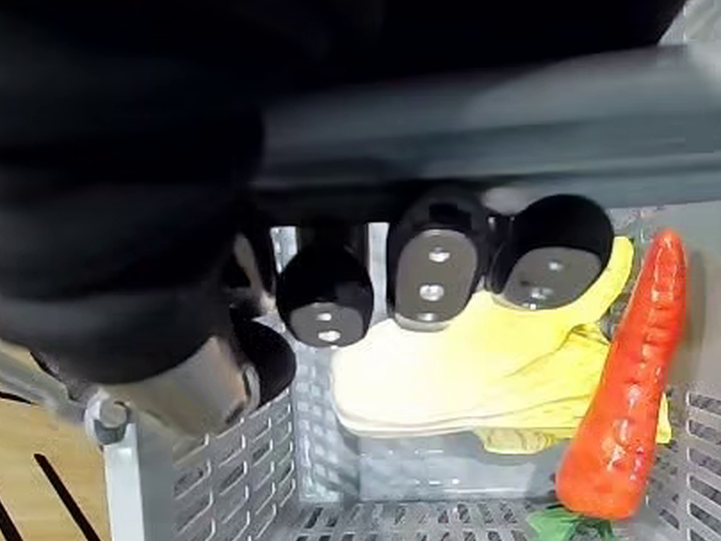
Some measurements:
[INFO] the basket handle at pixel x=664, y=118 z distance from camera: 7.4 cm
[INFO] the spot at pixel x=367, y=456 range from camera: 35.9 cm
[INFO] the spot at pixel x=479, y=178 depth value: 8.5 cm
